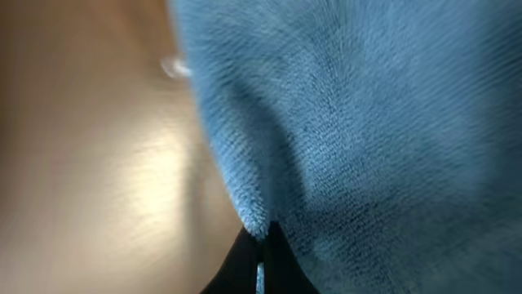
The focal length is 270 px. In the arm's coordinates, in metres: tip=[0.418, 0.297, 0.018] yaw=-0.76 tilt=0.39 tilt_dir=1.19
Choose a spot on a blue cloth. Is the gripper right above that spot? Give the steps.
Blue cloth: at (360, 91)
Going straight down, the gripper lands at: (266, 221)
Error right in the picture: about 0.038 m
Error up in the picture: about 0.056 m
Picture right, in the arm's axes = (cos(yaw), sin(yaw)) = (cos(-0.76), sin(-0.76)) = (0.725, -0.689)
Picture up, in the arm's axes = (-sin(yaw), cos(yaw)) = (0.689, 0.725)
Move = error right * picture right + error up * picture up = 0.038 * (0.725, -0.689) + 0.056 * (0.689, 0.725) = (0.066, 0.014) m
Goal = tip + move = (0.418, 0.297) + (0.066, 0.014) = (0.484, 0.311) m
Distance to move = sqrt(0.066^2 + 0.014^2) = 0.067 m
Lined up (within 0.02 m)? 0.067 >= 0.02, so no
